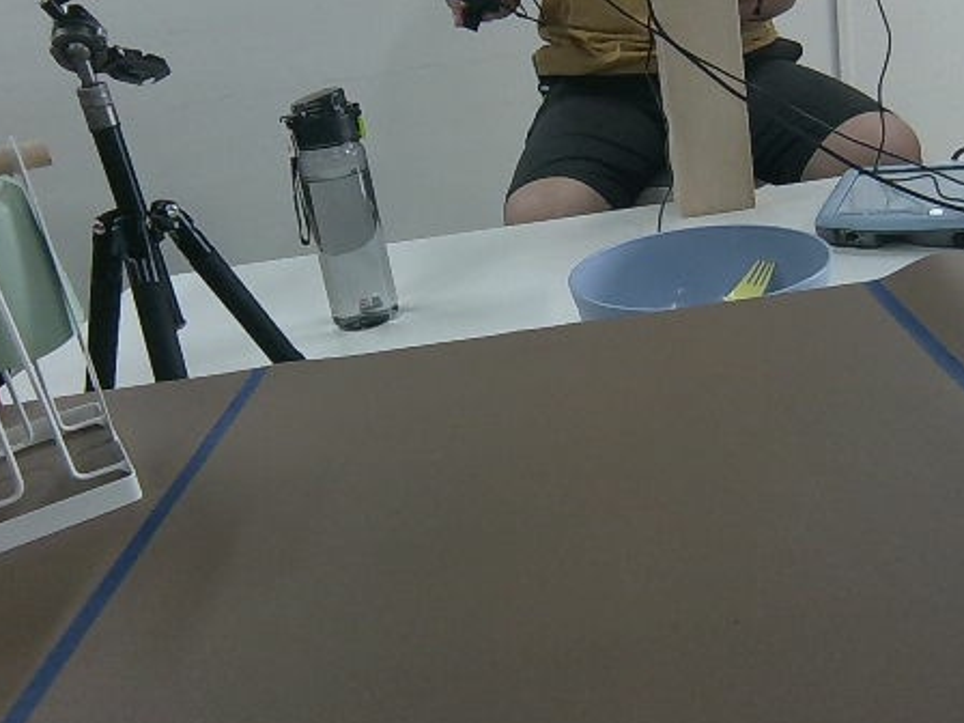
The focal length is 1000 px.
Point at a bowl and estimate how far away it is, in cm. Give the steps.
Position in the image: (674, 270)
Edge pixels: (568, 285), (826, 247)
Size in pixels = √((826 - 568)² + (285 - 247)²) = 261 px
True size ≈ 19.6 cm
Distance from the camera = focal length × true size / size in pixels = 1000 × 19.6 / 261 = 75.1 cm
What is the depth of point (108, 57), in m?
0.76
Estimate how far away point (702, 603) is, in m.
0.36
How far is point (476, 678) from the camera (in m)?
0.34
